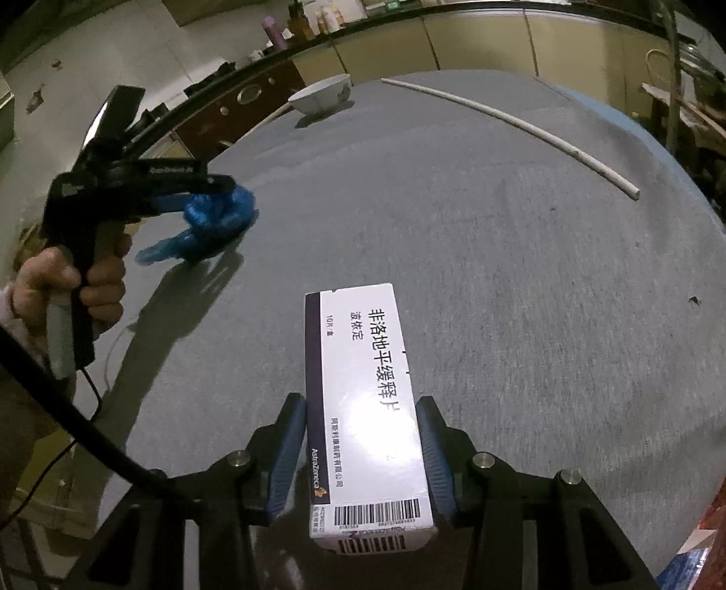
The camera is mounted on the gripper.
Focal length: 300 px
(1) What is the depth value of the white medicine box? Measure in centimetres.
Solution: 11.4 cm.
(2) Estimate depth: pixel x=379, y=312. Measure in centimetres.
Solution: 14.1 cm.
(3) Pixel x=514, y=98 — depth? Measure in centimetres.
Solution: 29.8 cm.
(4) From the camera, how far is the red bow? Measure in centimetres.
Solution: No red bow in view.
